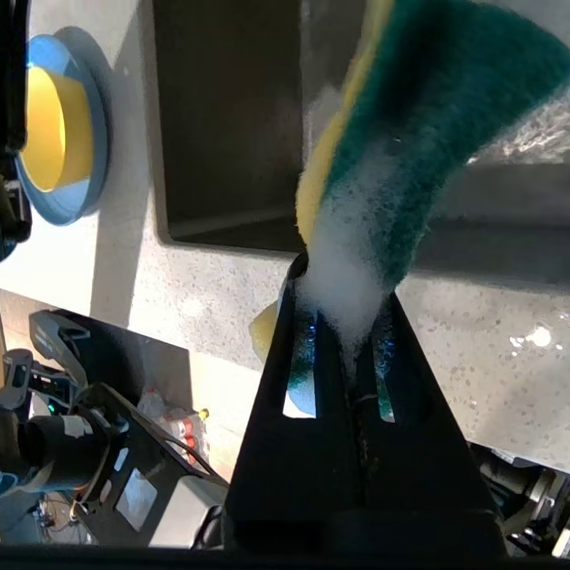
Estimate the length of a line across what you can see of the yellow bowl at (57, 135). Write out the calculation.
Physical span: about 10.6 cm
Edges: (53, 189), (63, 76)
Span in pixels = sqrt((63 - 53)^2 + (189 - 76)^2) = 113 px
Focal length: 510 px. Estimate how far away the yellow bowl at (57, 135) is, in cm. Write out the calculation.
Depth = focal length * physical span / span in pixels = 510 * 10.6 / 113 = 47.8 cm
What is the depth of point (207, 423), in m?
2.012
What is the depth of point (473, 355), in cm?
30.7
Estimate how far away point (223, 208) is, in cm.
54.3
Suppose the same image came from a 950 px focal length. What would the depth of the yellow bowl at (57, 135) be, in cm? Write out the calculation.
Depth = focal length * physical span / span in pixels = 950 * 10.6 / 113 = 89.1 cm
